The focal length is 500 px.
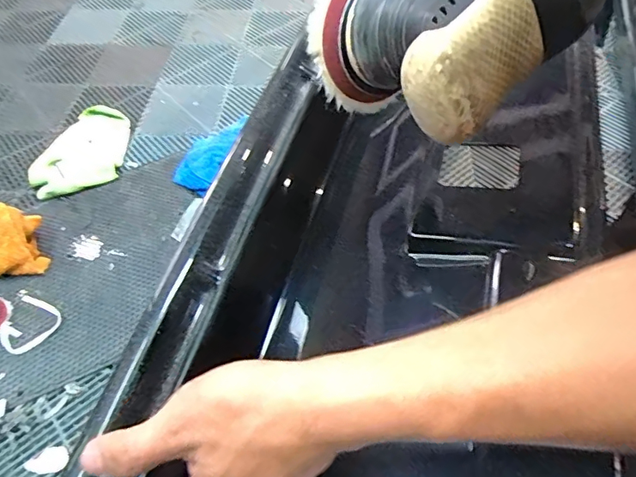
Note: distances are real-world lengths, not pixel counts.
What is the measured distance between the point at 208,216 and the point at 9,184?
923 millimetres

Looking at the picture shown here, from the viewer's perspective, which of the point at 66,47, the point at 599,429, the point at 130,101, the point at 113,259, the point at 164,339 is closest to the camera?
the point at 599,429

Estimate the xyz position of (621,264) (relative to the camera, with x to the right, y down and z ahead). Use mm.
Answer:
(118, 10, 197)

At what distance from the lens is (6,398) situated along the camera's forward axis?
30.72 inches

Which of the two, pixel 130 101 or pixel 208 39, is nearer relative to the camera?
pixel 130 101

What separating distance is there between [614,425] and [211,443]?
166 mm

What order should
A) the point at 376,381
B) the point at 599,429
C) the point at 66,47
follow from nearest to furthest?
1. the point at 599,429
2. the point at 376,381
3. the point at 66,47

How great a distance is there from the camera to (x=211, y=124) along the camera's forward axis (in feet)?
3.86

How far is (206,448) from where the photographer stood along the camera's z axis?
9.16 inches

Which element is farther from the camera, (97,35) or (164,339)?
(97,35)

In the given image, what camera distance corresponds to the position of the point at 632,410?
17.2 centimetres

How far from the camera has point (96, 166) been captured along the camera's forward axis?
106.5 cm

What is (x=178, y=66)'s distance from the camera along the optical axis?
1.30 meters

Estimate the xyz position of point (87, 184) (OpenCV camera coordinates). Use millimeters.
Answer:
(-487, -115, 1047)

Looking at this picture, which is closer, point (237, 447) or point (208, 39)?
point (237, 447)

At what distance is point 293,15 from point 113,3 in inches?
21.13

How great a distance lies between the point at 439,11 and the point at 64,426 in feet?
2.60

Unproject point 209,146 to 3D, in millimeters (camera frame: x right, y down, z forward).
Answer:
(-233, -199, 1073)

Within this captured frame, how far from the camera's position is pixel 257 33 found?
4.493ft

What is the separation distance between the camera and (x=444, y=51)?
0.24 meters

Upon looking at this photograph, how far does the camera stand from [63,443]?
749 mm

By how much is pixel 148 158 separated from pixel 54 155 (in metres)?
0.19

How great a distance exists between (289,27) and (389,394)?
137.0 centimetres
